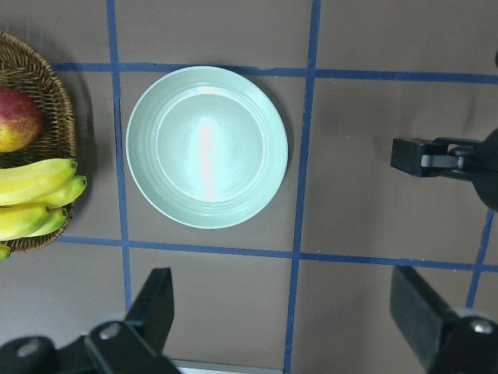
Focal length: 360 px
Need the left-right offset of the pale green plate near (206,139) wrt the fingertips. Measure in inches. left: 3.1 inches
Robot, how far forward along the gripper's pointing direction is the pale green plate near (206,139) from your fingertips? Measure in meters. approximately 0.305 meters
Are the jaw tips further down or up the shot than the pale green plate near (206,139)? down
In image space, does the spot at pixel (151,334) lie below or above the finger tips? below
